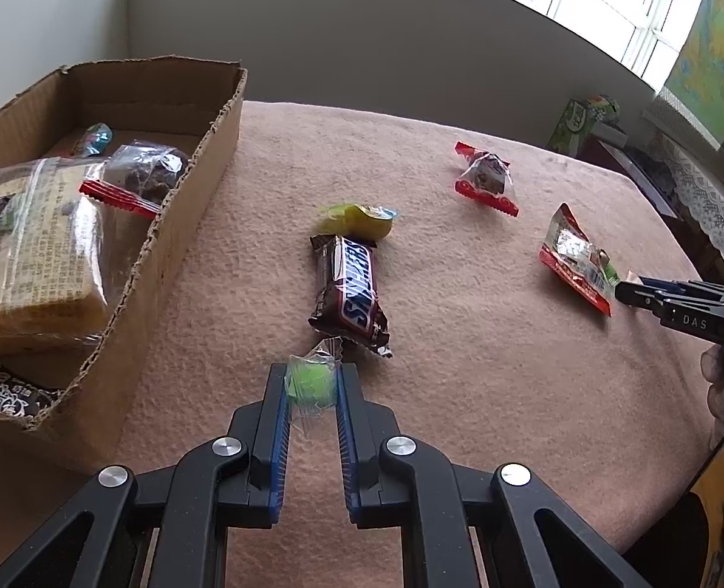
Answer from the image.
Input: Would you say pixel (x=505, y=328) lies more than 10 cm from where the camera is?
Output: Yep
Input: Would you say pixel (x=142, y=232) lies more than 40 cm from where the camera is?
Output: Nope
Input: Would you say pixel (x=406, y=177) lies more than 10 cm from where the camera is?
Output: Yep
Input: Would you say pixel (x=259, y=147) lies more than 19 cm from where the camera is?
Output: Yep
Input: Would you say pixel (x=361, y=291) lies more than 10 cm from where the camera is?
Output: Yep
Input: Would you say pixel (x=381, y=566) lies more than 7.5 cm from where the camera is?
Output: Yep
